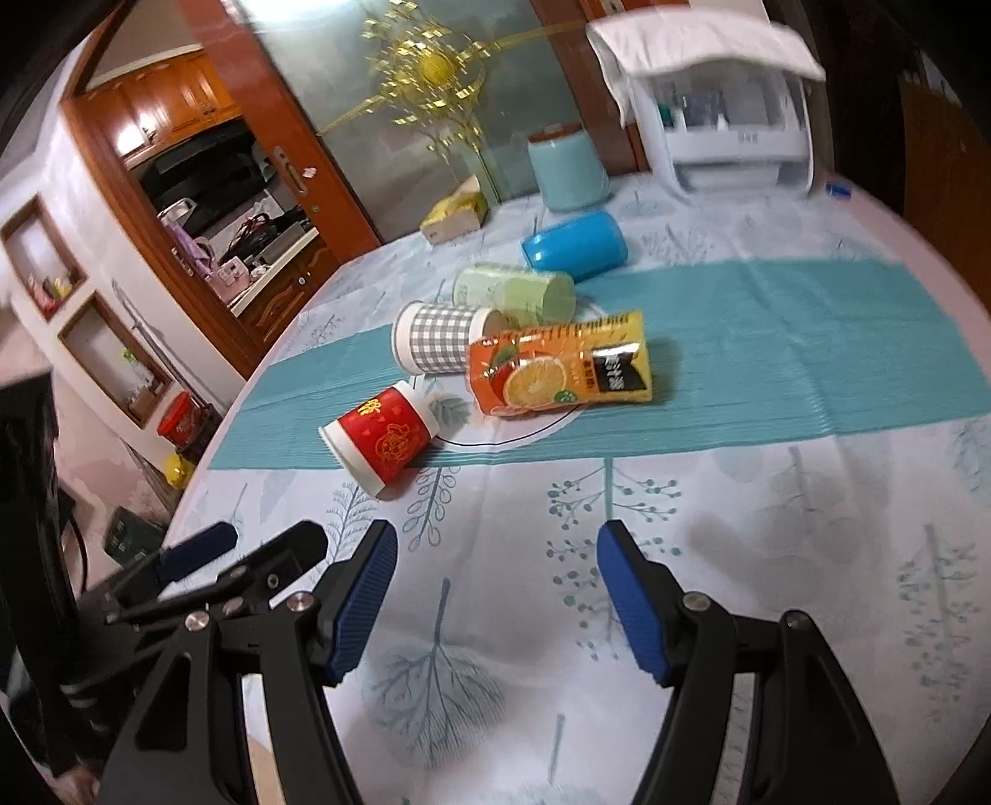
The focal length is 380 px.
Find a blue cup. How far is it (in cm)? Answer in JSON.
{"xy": [583, 247], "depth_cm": 34.8}
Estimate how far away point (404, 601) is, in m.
0.230
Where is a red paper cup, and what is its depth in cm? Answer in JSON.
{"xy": [376, 437], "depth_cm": 26.5}
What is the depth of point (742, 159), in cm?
33.0
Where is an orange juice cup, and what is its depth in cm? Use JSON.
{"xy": [583, 361], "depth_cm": 23.3}
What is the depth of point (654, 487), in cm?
21.7
